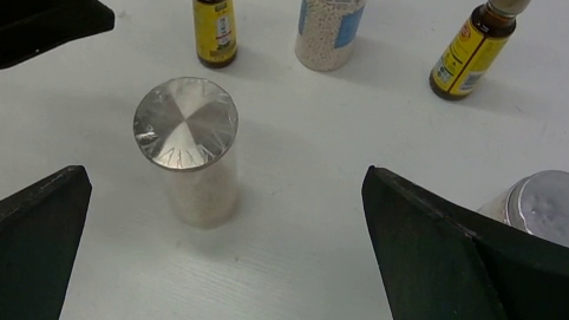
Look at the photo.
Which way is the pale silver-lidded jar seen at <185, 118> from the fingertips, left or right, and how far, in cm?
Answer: left by 2.4
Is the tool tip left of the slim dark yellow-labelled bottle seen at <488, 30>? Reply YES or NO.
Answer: YES
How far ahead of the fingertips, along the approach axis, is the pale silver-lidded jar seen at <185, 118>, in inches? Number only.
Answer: 4.4
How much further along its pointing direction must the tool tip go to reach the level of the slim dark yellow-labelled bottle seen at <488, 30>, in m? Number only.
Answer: 0.221
